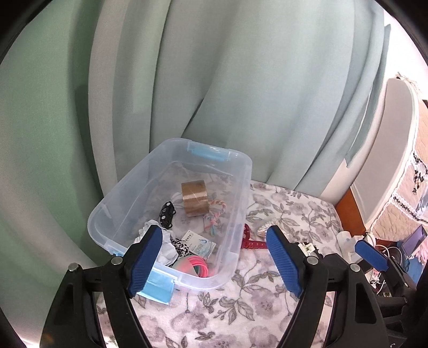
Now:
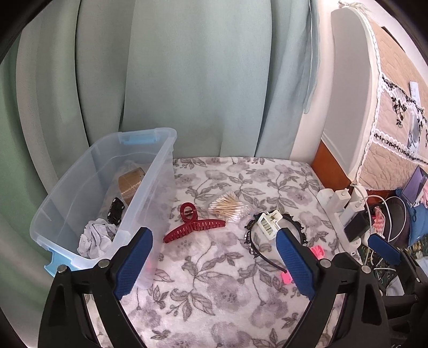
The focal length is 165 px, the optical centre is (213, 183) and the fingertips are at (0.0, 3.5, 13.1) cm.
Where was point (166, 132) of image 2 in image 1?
[242, 157]
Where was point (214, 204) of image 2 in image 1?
[263, 228]
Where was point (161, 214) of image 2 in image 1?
[216, 227]
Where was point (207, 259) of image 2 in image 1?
[253, 274]
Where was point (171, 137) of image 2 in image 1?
[248, 165]
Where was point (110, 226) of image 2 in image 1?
[171, 233]
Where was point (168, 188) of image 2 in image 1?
[225, 205]
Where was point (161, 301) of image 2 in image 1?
[210, 307]
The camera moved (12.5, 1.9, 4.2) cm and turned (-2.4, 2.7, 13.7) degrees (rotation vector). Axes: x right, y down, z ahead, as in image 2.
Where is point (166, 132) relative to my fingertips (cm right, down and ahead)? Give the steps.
Match in image 1: (242, 157)
Lens distortion: small
Without the rotation = (242, 157) rotated by (2.4, -2.7, -13.7) degrees = (227, 145)
Parallax in x = 227 − 166 = 61 px
Pixels from centre = 227 − 213 = 14 px
Depth = (focal length × move right − pixels from centre × move ahead) / parallax = (165 × 12.5 − 14 × 4.2) / 61 = (2062.5 − 58.8) / 61 = 2003.7 / 61 = 32.8 cm
Right of the camera ≈ -9.8 cm
Down from the camera ≈ -11.0 cm
Offset = (right, down, depth) − fingertips = (-9.8, -11.0, 32.8) − (0.0, 3.5, 13.1) = (-9.8, -14.5, 19.7) cm
Between the fingers? no
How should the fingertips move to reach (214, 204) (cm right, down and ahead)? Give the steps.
Match in image 1: (263, 228)
Lens distortion: too large to triangulate
Depth ≈ 34.9 cm
Right of the camera = (x − centre x) × depth / focal length = (214 − 213) × 34.9 / 165 = 0.2 cm
Down from the camera = (y − centre y) × depth / focal length = (204 − 183) × 34.9 / 165 = 4.4 cm
Offset = (right, down, depth) − fingertips = (0.2, 4.4, 34.9) − (0.0, 3.5, 13.1) = (0.2, 0.9, 21.8) cm
Between the fingers? no
